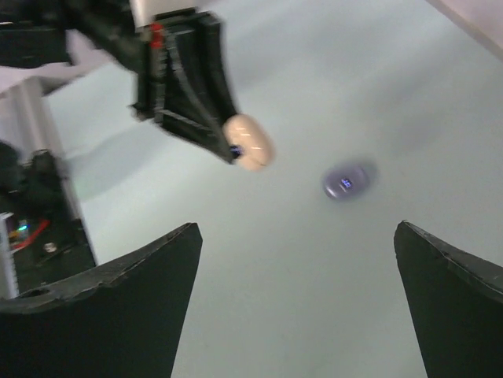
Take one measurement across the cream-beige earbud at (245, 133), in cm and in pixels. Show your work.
Physical size ≈ 5.5 cm
Edge pixels: (238, 114), (260, 170)
Apparent size = √((260 − 238)² + (170 − 114)²) = 60 px
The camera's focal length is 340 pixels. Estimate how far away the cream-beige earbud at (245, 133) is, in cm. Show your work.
Depth = focal length × physical size / apparent size = 340 × 5.5 / 60 = 31.2 cm
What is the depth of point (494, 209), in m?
0.451
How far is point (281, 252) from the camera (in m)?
0.471
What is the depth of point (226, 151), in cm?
31.8
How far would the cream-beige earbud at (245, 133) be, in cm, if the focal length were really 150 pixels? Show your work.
Depth = focal length × physical size / apparent size = 150 × 5.5 / 60 = 13.8 cm
